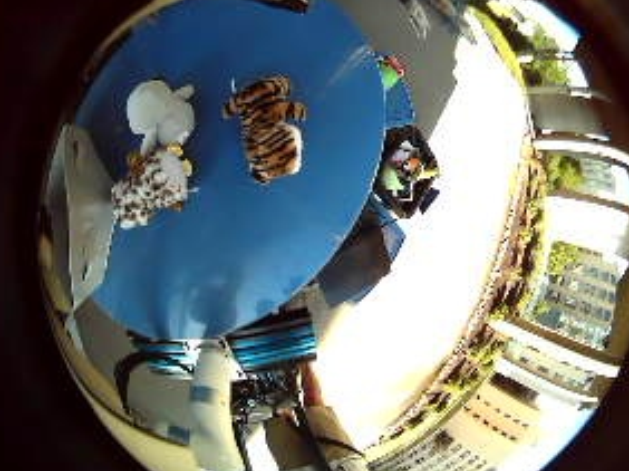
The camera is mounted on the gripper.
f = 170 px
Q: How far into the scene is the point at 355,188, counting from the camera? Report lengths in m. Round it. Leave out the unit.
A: 0.34
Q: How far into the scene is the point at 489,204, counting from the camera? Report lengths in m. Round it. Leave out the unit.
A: 1.88
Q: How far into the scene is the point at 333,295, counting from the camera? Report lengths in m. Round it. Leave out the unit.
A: 0.68
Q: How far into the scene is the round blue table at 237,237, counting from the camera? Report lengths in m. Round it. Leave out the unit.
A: 0.29
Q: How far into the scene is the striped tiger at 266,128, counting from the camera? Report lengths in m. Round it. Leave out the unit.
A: 0.20
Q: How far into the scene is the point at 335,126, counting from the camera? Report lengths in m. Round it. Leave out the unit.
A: 0.30
